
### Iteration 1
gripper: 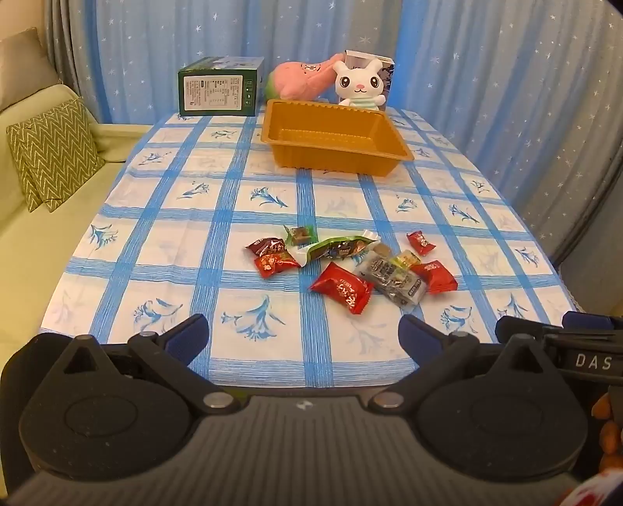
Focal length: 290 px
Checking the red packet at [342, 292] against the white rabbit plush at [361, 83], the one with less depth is the red packet.

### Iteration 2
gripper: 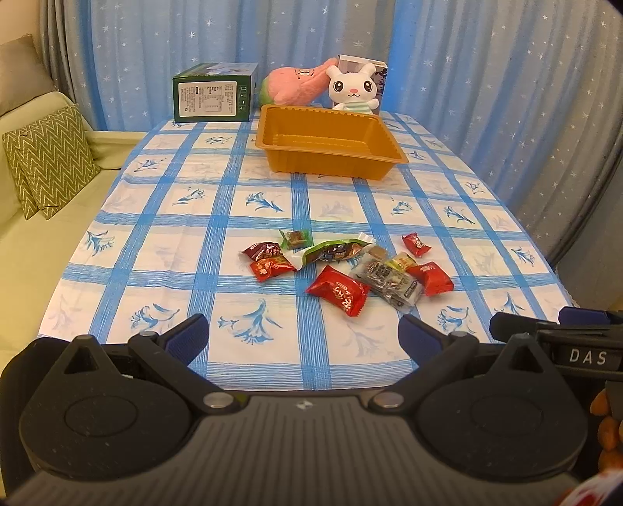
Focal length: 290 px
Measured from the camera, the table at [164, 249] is 14.0 inches away.
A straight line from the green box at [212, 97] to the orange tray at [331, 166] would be 15.1 inches long.
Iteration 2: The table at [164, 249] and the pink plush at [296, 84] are 23.0 inches apart.
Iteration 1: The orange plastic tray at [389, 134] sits 22.3 inches from the camera.
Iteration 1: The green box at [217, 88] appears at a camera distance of 24.7 inches.
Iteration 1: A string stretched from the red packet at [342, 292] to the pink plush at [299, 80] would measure 24.4 inches.
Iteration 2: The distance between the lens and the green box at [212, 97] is 25.1 inches.
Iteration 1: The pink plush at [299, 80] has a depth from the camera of 26.9 inches.
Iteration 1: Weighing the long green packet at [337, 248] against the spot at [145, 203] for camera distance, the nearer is the long green packet at [337, 248].
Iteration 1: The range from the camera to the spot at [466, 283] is 14.3 inches.
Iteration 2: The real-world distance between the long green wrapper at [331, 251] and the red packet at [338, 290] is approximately 2.5 inches.
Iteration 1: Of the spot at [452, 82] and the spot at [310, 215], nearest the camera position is the spot at [310, 215].
